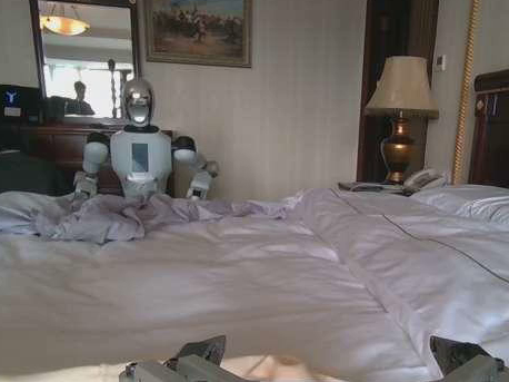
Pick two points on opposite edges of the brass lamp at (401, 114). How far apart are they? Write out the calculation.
True size: about 56.8 cm
Edge pixels: (389, 57), (411, 155)
Apparent size = sqrt((411 - 389)^2 + (155 - 57)^2) = 100 px
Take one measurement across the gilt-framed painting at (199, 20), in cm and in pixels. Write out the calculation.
True size: about 78.5 cm
Edge pixels: (146, 19), (250, 21)
Apparent size = sqrt((250 - 146)^2 + (21 - 19)^2) = 104 px
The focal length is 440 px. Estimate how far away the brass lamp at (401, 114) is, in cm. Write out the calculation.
Distance = focal length * true size / apparent size = 440 * 56.8 / 100 = 249.9 cm
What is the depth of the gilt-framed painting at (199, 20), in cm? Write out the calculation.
Distance = focal length * true size / apparent size = 440 * 78.5 / 104 = 332.1 cm
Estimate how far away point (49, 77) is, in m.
3.148
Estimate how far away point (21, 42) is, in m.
3.064
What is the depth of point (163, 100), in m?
3.431
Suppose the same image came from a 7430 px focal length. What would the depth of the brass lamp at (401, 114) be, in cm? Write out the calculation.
Distance = focal length * true size / apparent size = 7430 * 56.8 / 100 = 4220.2 cm
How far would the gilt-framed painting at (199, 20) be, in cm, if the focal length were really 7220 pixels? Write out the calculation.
Distance = focal length * true size / apparent size = 7220 * 78.5 / 104 = 5449.7 cm
